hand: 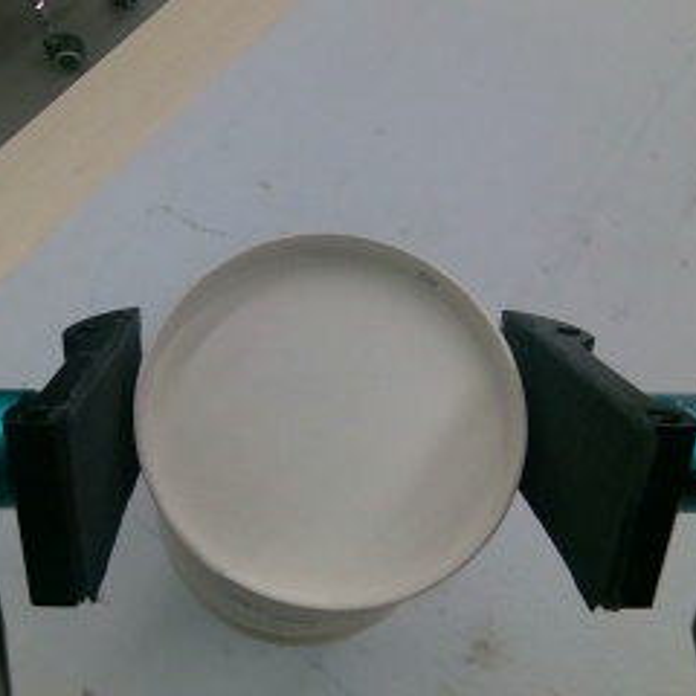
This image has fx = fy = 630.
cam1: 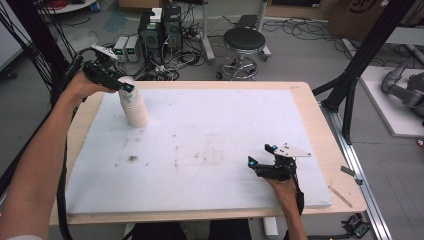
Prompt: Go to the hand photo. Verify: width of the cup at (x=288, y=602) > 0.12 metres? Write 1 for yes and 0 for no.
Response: 0

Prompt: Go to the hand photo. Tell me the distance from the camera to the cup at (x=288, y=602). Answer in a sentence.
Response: That's 0.069 metres.

